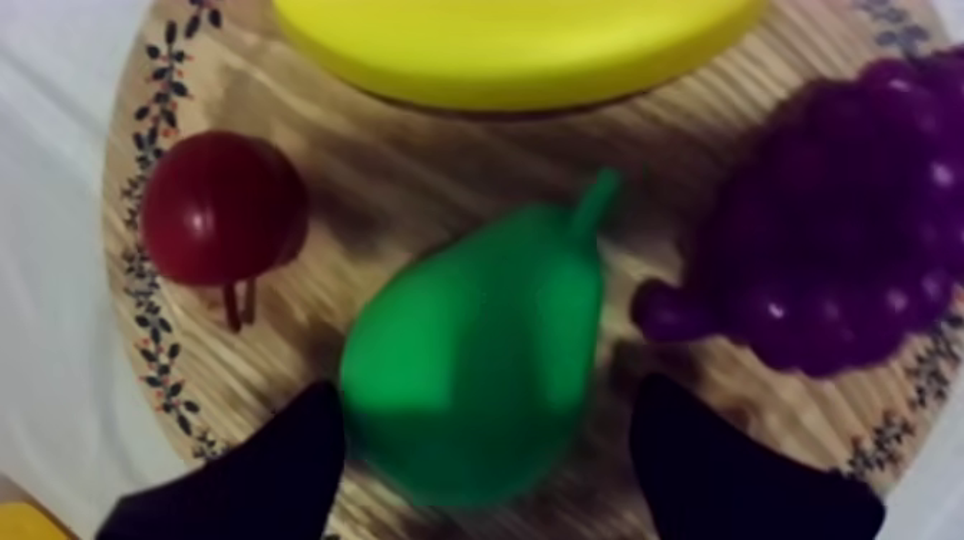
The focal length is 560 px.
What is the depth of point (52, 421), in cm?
24.7
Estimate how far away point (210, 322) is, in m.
0.19
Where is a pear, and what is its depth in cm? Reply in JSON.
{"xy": [474, 359], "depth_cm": 12.1}
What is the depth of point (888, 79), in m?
0.10
